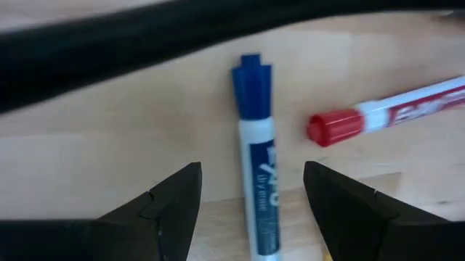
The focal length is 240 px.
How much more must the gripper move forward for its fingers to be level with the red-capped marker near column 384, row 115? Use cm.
The red-capped marker near column 384, row 115 is 2.0 centimetres ahead.
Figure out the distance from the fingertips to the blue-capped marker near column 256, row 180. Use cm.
Distance is 0.4 centimetres.
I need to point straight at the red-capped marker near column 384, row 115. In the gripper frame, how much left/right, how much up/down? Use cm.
Go 6.8 centimetres to the right and 2.2 centimetres up.
